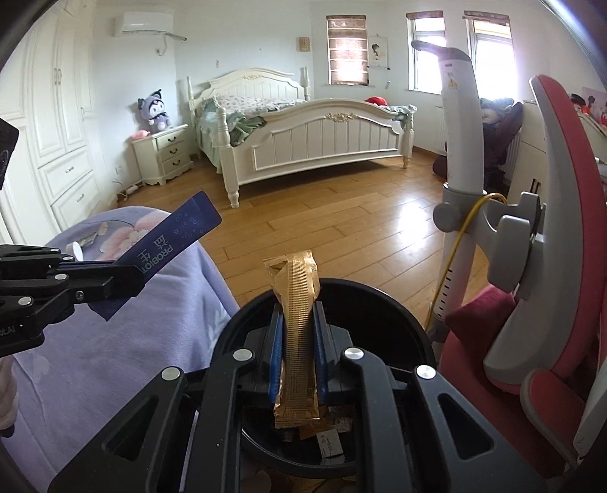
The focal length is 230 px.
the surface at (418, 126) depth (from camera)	264.7 cm
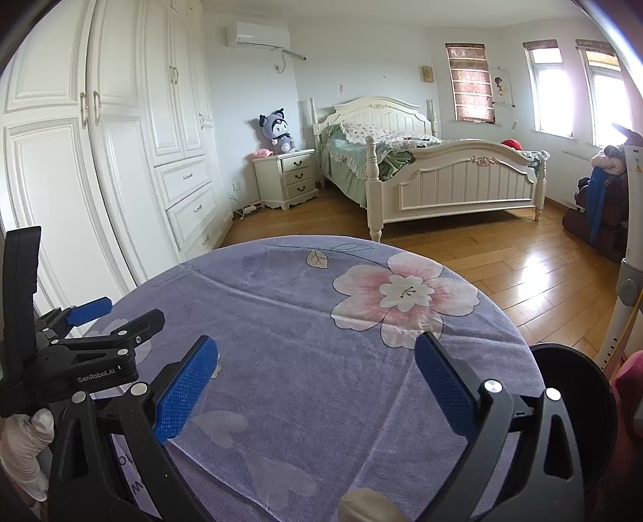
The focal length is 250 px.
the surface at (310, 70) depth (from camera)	256.7 cm
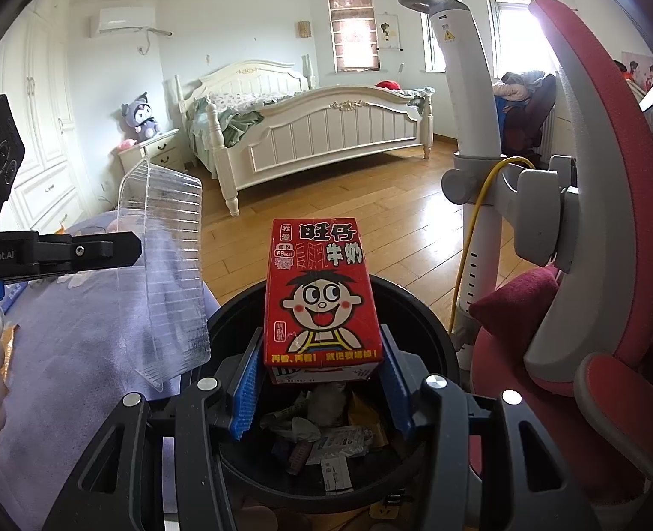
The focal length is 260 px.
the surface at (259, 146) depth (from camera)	144.3 cm
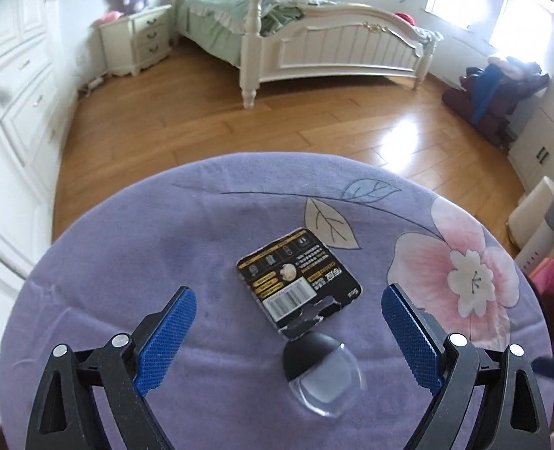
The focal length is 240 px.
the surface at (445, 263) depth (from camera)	16.5 cm
